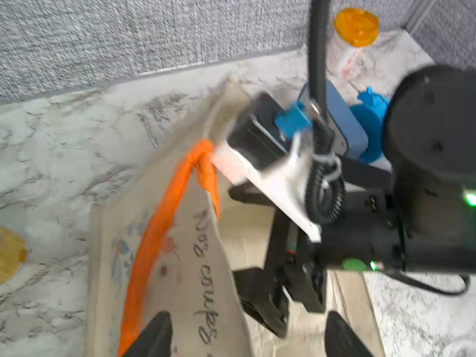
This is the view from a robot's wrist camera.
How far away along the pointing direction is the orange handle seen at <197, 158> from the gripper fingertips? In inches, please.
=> Approx. 3.1 in.
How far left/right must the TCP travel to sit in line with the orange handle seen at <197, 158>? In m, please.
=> 0.027 m to the left.
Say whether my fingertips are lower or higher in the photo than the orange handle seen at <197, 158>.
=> Lower.
